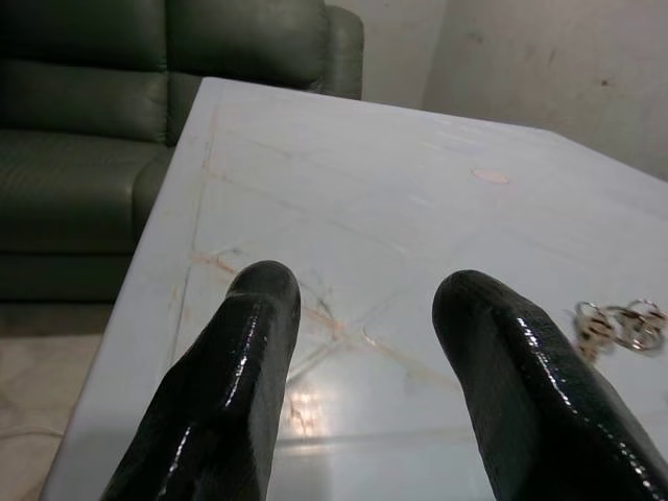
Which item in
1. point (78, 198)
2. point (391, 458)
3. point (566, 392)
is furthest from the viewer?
point (78, 198)

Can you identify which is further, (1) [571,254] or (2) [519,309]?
(1) [571,254]

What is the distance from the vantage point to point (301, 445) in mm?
162

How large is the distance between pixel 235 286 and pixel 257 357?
27 mm

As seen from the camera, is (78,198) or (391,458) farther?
(78,198)

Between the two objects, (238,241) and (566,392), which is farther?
(238,241)

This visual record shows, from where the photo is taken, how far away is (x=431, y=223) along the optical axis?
381 millimetres

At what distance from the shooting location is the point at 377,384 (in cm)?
19.9

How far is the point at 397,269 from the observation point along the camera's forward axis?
0.977ft

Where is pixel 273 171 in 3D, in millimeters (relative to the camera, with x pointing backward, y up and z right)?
(-422, 75, -67)

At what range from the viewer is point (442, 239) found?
14.00 inches

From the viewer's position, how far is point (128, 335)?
7.65 inches

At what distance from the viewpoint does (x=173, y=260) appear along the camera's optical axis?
0.254 meters

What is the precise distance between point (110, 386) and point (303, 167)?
318 mm

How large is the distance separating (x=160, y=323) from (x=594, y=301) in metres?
0.292

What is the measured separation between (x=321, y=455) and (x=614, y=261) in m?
0.347

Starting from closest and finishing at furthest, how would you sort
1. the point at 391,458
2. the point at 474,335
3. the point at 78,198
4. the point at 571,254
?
the point at 474,335 < the point at 391,458 < the point at 571,254 < the point at 78,198

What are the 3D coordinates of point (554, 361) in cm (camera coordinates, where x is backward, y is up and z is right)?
(-6.5, -1.8, 3.3)

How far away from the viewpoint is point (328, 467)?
6.12 inches

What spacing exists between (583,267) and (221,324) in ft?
1.203

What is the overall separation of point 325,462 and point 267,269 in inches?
3.83

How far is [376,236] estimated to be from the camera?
33.8cm

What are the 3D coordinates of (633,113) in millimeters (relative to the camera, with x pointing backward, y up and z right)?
(-908, 287, 628)
